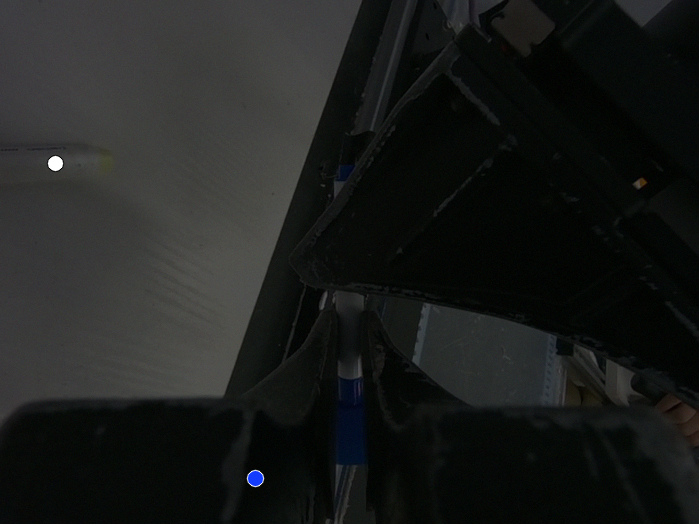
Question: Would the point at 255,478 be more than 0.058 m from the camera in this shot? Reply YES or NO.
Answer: NO

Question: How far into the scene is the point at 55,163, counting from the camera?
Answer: Around 0.161 m

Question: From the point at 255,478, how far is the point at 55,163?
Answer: Around 0.169 m

